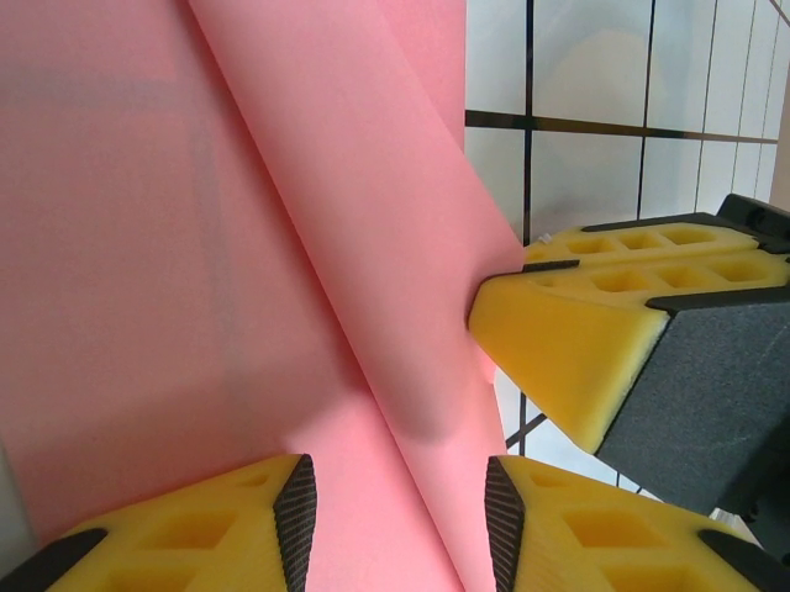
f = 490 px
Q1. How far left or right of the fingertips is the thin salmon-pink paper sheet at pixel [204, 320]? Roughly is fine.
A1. Left: 3 cm.

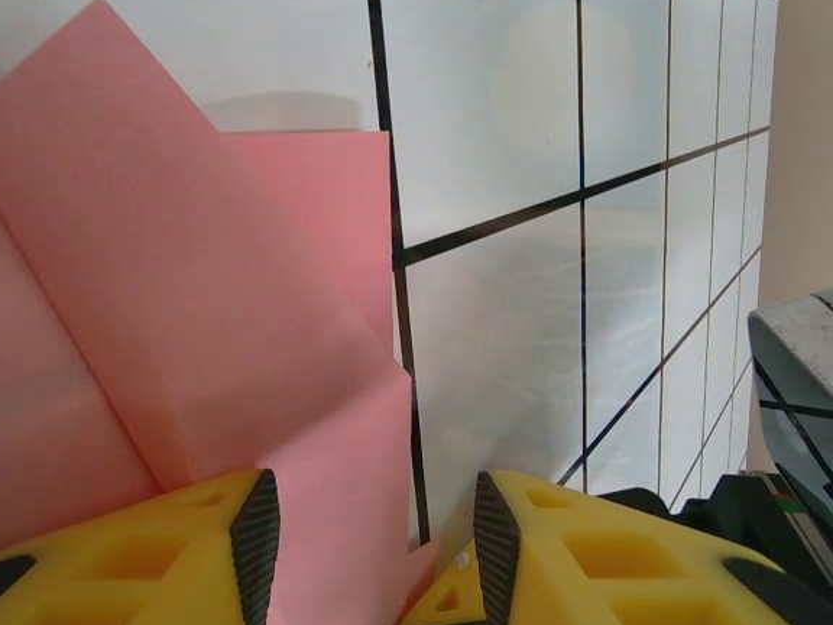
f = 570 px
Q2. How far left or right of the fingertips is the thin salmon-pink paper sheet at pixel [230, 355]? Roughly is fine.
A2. Left: 2 cm.

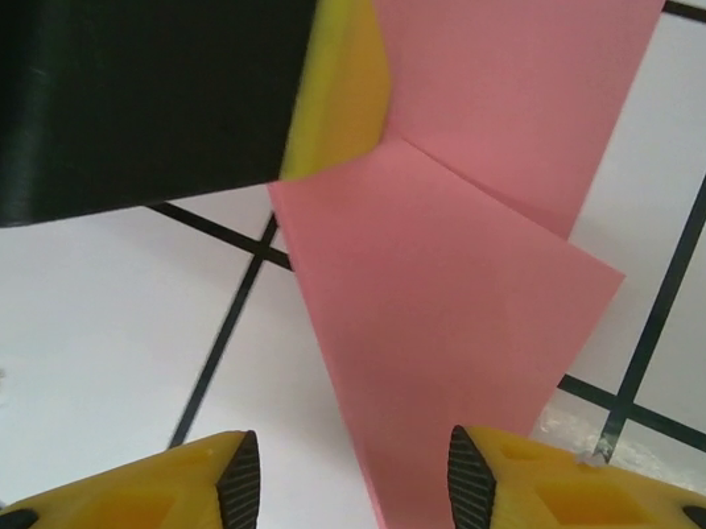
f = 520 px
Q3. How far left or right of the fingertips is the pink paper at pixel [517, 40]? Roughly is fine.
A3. Right: 4 cm.

